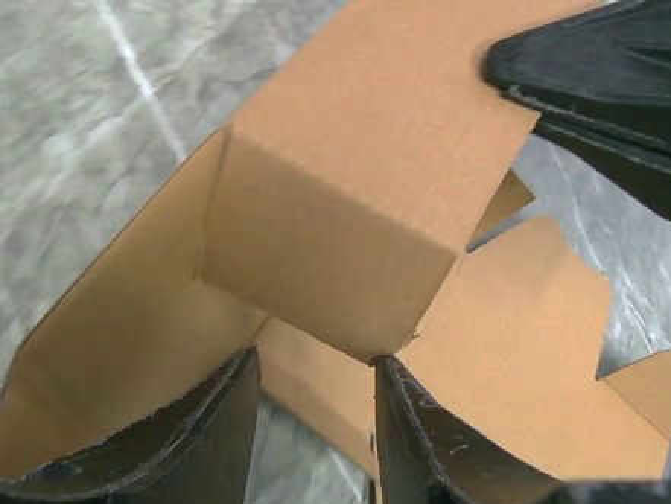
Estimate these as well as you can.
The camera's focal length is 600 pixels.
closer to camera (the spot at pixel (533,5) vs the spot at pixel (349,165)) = spot at pixel (349,165)
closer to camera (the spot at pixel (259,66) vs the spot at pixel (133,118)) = spot at pixel (133,118)
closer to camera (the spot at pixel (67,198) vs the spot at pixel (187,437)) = spot at pixel (187,437)
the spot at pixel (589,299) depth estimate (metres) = 0.322
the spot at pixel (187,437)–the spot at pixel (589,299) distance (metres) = 0.283
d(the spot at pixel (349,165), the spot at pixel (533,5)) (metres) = 0.083
